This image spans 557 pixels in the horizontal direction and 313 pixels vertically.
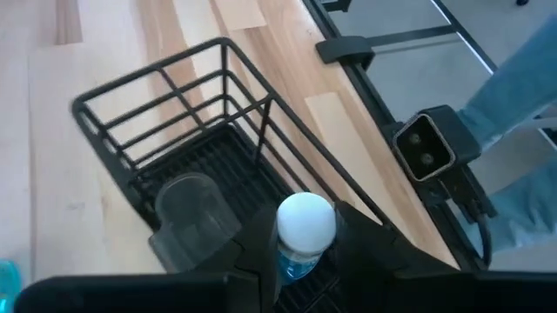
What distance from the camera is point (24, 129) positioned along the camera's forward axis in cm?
21.3

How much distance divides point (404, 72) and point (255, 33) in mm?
1393

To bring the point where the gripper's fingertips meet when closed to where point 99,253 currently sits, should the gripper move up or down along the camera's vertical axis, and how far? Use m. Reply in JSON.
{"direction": "down", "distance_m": 0.043}

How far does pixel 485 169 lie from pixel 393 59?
0.70 meters

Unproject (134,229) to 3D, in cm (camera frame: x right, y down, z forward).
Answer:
(-10.0, 4.8, 19.2)

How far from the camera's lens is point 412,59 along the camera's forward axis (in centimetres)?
151.9

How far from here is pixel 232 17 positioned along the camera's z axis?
0.975 ft

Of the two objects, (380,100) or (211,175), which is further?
(380,100)

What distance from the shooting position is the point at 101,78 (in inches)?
9.56

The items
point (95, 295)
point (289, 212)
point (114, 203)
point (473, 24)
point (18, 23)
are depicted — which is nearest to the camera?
point (95, 295)

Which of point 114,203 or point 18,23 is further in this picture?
point 18,23

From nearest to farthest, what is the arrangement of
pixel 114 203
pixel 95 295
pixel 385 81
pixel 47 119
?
1. pixel 95 295
2. pixel 114 203
3. pixel 47 119
4. pixel 385 81

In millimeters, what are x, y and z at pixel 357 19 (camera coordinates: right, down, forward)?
(441, -802, 1605)

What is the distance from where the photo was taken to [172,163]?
211 mm

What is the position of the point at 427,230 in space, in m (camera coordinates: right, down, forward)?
(0.116, 0.056, 0.220)

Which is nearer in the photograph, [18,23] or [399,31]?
[18,23]

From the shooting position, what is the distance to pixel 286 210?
0.316 ft

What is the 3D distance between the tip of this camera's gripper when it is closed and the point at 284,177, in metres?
0.11

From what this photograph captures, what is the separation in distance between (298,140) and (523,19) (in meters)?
2.40

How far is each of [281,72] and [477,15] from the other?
7.017ft

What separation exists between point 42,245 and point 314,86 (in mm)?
242

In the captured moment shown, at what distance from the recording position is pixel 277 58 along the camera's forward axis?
0.28 metres

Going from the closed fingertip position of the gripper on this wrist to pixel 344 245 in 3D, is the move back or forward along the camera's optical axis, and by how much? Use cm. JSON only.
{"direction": "back", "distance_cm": 2.4}

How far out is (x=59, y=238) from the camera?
0.603 ft

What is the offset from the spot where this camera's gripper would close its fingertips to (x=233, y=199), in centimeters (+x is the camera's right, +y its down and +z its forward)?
(-4.4, 1.0, 9.5)

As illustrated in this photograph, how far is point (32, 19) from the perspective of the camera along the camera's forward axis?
26.2cm

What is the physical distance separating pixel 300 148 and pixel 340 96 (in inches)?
2.82
